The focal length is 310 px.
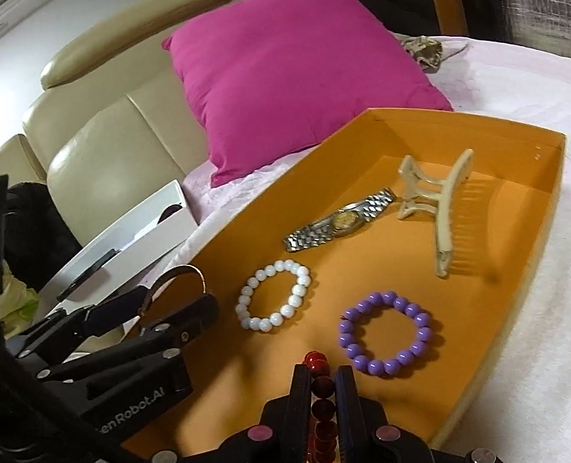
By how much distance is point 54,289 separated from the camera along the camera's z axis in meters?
0.427

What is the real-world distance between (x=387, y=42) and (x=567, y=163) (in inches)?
13.60

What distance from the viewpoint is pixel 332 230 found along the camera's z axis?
0.258 metres

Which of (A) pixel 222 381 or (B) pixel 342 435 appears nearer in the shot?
(B) pixel 342 435

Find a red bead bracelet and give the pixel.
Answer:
[316, 363]

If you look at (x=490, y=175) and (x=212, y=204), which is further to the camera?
(x=212, y=204)

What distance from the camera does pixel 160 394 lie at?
0.323 feet

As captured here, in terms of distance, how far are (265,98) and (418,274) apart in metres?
0.328

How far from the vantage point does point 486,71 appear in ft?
1.396

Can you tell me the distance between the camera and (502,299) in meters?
0.154

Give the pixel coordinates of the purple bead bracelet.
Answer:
[384,341]

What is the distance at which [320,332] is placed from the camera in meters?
0.195

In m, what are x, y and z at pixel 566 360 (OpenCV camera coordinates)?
(0.158, 0.064, 0.108)

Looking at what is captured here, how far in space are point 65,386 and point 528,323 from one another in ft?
0.770

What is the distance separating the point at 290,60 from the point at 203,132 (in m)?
0.198

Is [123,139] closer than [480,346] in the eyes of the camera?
No

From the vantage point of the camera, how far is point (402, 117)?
28.1 cm

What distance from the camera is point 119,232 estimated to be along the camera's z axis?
468mm

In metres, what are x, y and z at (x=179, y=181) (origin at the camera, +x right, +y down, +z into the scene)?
(-0.183, -0.092, 0.509)
